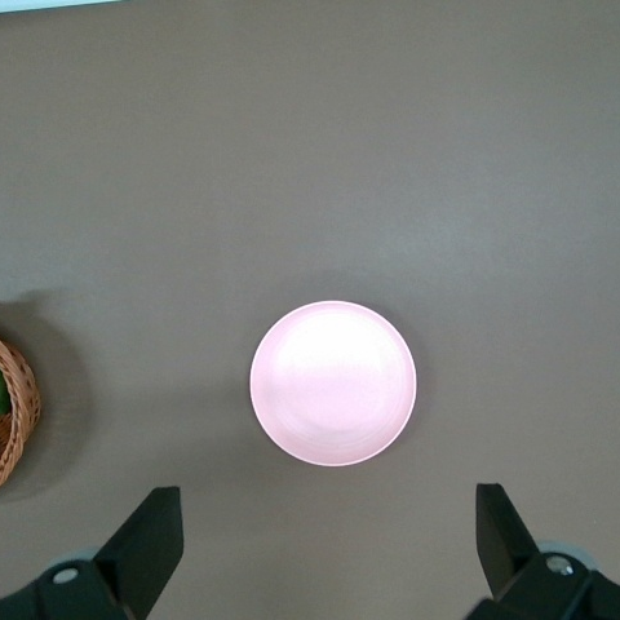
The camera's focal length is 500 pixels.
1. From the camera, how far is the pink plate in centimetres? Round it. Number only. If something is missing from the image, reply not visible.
61
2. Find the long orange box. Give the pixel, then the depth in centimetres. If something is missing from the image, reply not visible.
not visible
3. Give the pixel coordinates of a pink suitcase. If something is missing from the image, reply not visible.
not visible
